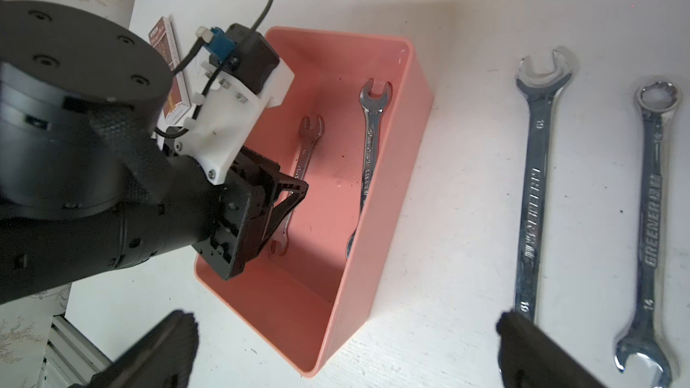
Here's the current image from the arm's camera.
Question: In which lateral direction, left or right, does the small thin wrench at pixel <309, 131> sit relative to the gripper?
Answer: left

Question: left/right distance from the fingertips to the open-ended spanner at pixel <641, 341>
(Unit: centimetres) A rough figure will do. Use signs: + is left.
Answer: -19

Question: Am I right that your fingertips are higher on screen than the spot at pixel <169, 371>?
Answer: yes

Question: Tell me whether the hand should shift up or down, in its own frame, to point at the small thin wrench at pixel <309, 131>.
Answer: down

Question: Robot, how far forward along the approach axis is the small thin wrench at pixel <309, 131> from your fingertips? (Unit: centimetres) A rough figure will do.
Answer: 27

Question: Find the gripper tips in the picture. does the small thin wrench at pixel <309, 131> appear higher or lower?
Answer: higher

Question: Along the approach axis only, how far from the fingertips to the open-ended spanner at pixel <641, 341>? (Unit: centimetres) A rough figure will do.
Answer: 6

